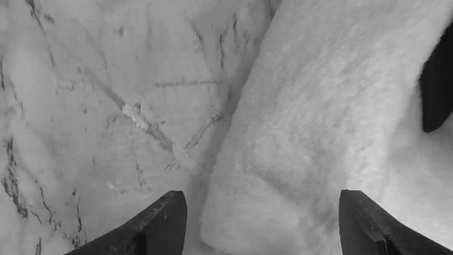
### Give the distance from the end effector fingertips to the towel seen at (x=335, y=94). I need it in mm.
53 mm

